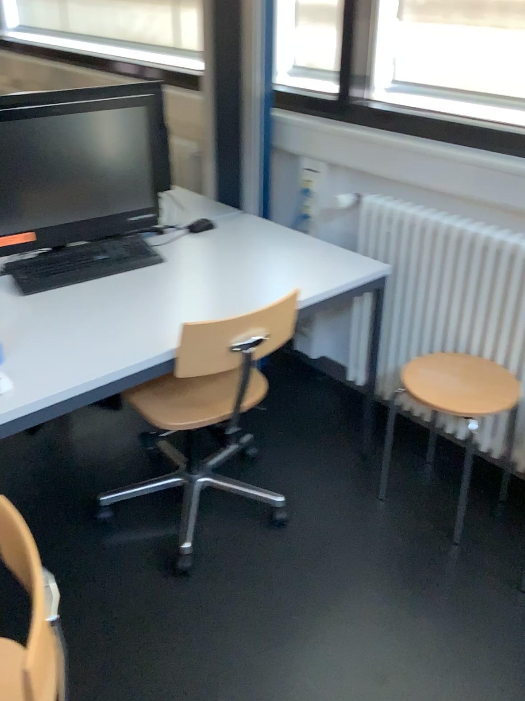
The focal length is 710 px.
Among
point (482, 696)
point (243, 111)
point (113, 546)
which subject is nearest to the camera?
point (482, 696)

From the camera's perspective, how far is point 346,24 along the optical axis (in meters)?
2.42

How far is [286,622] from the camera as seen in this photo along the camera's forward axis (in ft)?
6.23

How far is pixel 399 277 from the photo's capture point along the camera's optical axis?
7.93 feet

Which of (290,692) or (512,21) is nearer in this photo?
(290,692)

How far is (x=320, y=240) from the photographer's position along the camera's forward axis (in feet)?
8.74

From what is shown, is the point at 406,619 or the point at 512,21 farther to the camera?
the point at 512,21

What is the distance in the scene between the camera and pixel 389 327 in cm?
252

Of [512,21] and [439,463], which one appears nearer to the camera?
[512,21]

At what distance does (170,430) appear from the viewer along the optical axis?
2074 millimetres

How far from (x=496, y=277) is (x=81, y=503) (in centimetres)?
149

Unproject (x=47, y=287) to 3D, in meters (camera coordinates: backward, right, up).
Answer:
(-2.01, -0.61, 0.18)

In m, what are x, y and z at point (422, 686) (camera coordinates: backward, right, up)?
(-1.74, 0.39, -0.81)

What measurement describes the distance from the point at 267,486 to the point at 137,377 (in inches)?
32.6

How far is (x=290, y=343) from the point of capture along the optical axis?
3.11m

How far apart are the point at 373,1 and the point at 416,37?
0.79ft

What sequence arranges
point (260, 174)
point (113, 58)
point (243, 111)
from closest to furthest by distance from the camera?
point (243, 111), point (260, 174), point (113, 58)

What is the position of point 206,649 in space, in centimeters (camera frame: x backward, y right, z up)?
(-182, -14, -76)

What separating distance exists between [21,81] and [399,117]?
2.34m

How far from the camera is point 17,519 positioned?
46.4 inches

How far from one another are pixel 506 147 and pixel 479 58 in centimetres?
39

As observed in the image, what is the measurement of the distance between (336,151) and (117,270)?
37.0 inches

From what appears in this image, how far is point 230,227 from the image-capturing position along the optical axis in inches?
97.7
